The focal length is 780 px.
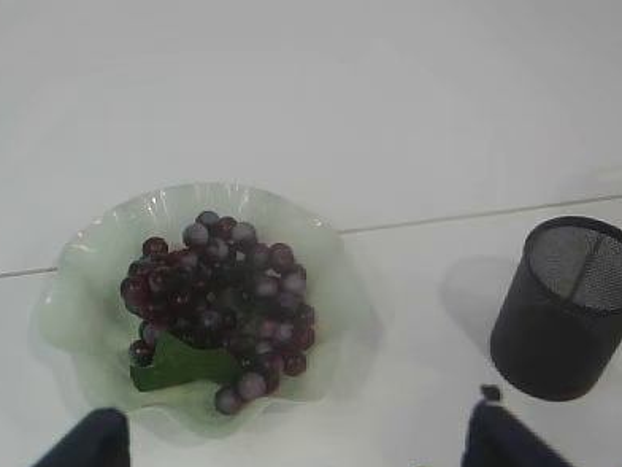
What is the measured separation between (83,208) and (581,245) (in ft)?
1.293

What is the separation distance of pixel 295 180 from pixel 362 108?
0.122m

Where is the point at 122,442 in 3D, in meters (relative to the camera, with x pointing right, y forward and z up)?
(-0.027, 0.112, -0.030)

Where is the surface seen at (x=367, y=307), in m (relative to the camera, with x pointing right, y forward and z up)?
(0.039, 0.541, -0.051)

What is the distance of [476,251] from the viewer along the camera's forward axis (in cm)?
64.8

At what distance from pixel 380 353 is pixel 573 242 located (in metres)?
0.155

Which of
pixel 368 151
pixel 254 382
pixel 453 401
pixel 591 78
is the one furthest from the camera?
pixel 591 78

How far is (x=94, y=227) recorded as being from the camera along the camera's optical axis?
56.2 centimetres

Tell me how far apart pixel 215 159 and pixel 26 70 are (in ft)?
0.760

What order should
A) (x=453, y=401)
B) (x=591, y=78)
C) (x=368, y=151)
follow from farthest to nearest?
(x=591, y=78) > (x=368, y=151) > (x=453, y=401)

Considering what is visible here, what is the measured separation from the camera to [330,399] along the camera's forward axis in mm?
543

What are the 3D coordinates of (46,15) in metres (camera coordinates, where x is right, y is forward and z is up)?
(-0.287, 0.849, 0.237)

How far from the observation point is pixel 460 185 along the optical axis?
0.702 m

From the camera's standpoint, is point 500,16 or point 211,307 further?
point 500,16

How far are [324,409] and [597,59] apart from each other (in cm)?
52.4

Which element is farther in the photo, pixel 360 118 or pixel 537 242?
pixel 360 118

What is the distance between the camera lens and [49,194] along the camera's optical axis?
66.3 centimetres

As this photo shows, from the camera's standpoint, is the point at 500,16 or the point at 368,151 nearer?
the point at 368,151

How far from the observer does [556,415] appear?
21.50 inches

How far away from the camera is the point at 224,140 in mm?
726

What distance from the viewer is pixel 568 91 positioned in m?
0.805

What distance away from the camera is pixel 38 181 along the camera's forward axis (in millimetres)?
672

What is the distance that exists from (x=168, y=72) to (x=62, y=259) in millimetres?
307
